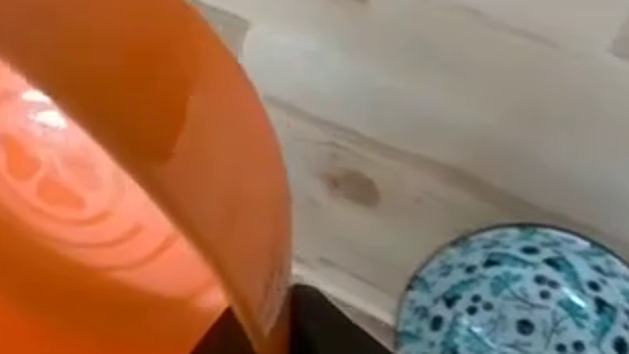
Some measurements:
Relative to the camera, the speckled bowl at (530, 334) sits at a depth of 0.368m.
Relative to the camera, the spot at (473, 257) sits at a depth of 0.357m.
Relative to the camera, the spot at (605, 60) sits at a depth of 0.363m.
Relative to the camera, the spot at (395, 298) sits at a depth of 0.396m.
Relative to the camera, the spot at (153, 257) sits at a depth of 0.134m.
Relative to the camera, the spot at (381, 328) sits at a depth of 0.400m.
